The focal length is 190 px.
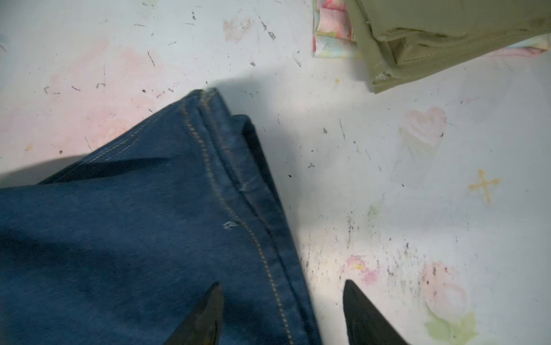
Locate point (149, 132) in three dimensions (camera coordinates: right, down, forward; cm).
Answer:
(-11.6, -4.0, 17.4)

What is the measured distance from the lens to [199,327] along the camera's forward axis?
0.068 meters

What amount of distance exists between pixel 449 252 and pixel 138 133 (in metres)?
0.285

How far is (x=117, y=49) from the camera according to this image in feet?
0.635

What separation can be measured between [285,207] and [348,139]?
3.13 inches

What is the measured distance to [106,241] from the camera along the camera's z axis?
0.507ft

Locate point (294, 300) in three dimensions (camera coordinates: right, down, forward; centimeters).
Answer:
(1.2, 9.2, 15.9)

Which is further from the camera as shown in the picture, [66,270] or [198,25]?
[198,25]

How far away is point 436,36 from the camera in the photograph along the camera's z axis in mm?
139

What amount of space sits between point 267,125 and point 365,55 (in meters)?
0.091

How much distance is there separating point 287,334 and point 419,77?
22.6 cm

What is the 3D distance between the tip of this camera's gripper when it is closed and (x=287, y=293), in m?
0.075

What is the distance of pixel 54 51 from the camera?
19.6cm

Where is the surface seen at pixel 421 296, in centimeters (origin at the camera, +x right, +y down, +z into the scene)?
(11.5, 8.9, 15.9)

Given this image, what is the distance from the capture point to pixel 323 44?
175 millimetres

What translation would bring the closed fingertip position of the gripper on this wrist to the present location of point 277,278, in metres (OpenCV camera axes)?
(-0.001, 0.025, 0.066)

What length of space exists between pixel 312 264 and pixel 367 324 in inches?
3.88

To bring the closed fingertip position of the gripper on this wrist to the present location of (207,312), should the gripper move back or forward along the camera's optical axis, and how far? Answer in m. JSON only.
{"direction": "back", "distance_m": 0.020}

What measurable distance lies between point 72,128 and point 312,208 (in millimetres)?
239

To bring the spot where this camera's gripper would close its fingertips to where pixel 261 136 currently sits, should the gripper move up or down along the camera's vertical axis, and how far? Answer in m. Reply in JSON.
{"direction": "up", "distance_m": 0.087}

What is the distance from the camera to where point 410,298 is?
0.520 ft

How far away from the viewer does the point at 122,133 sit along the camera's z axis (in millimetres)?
183

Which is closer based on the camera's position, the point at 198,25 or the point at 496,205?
the point at 496,205

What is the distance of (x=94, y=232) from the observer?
6.14 inches

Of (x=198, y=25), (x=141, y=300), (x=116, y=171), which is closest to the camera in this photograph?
(x=141, y=300)

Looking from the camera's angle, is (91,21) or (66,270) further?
(91,21)

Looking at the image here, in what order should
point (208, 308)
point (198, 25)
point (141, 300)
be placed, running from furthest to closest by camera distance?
point (198, 25) → point (141, 300) → point (208, 308)
